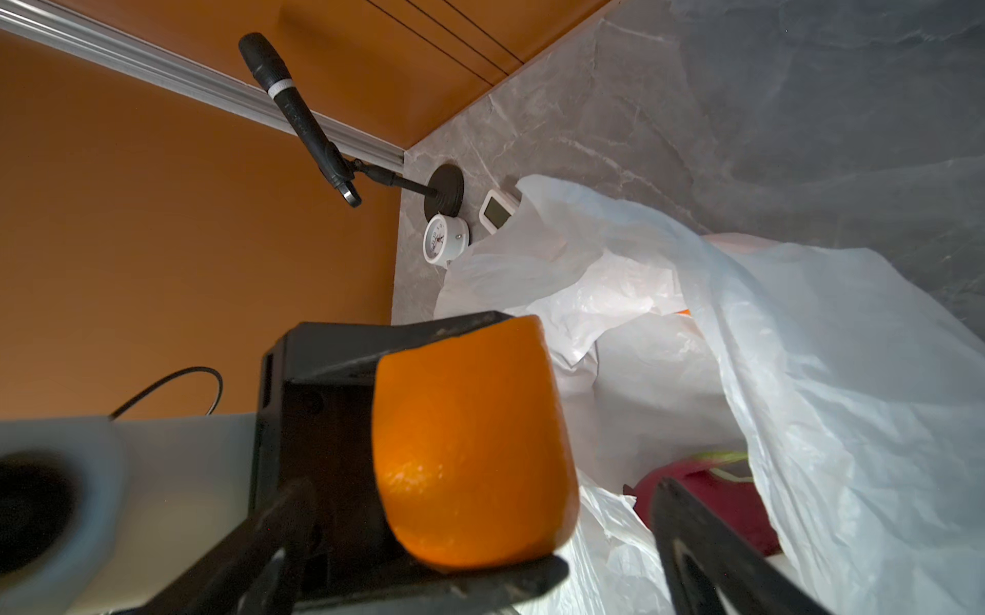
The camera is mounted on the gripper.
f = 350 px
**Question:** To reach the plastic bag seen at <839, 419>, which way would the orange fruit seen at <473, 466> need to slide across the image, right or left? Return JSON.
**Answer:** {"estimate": "right"}

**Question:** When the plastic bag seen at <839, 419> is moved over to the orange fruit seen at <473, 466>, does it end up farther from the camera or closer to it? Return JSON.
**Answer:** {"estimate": "closer"}

